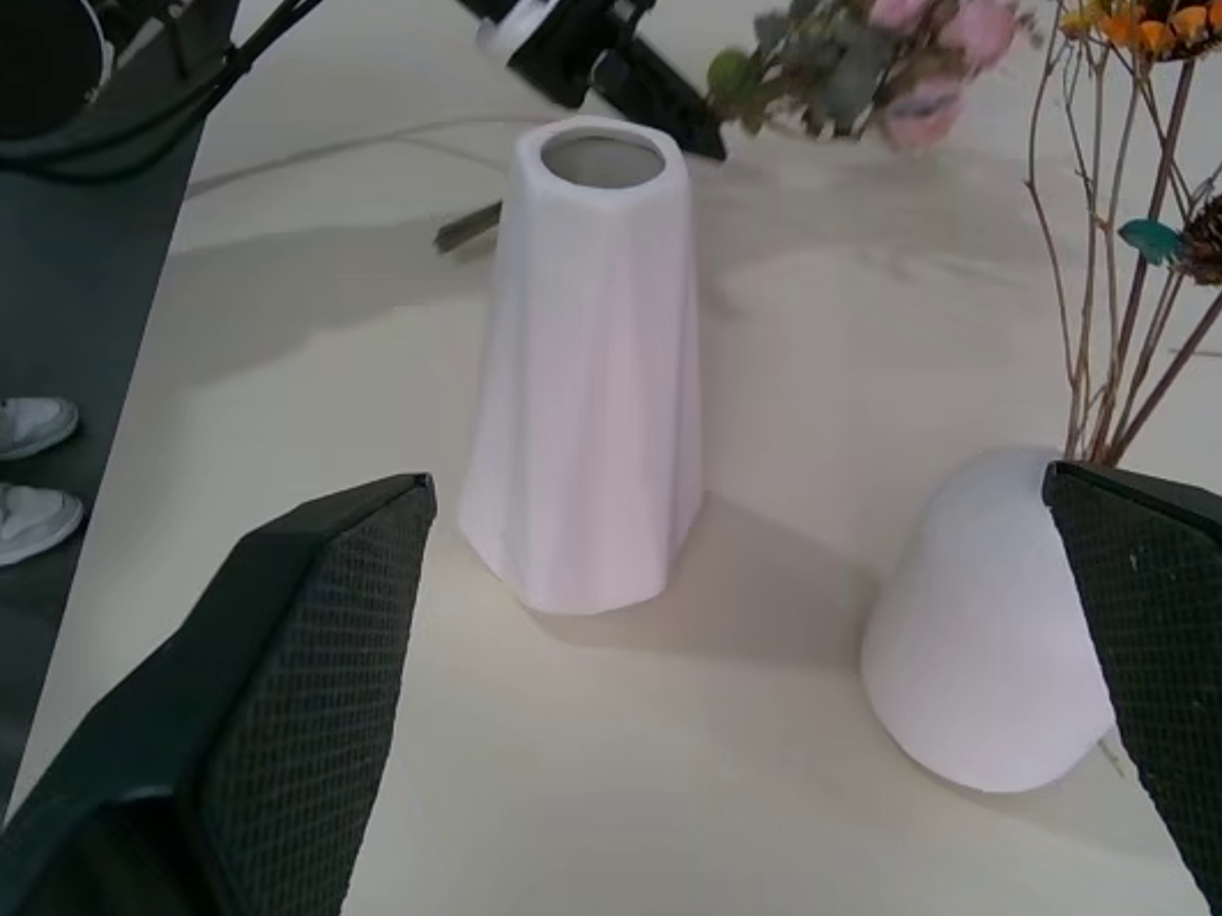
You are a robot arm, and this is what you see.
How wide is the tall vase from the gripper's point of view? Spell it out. Sixty-one millimetres.
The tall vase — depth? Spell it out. Two hundred fifty-one millimetres.
